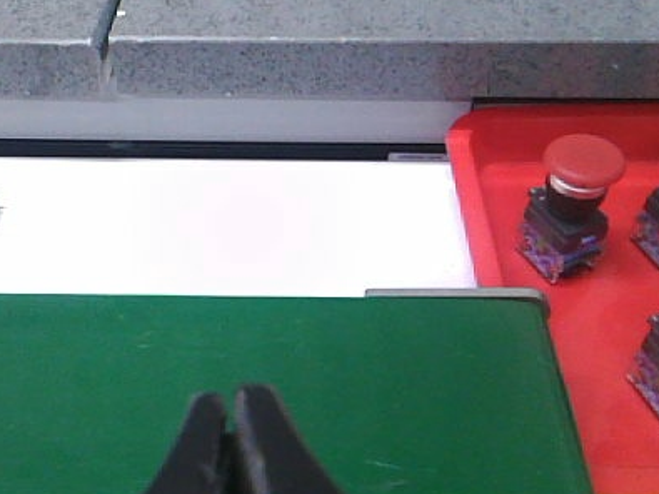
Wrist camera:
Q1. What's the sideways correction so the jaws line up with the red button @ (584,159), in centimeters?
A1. right 17.0 centimeters

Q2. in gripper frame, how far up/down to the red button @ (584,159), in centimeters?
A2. down 3.8 centimeters

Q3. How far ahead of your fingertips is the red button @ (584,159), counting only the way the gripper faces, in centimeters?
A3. ~29.4 centimeters

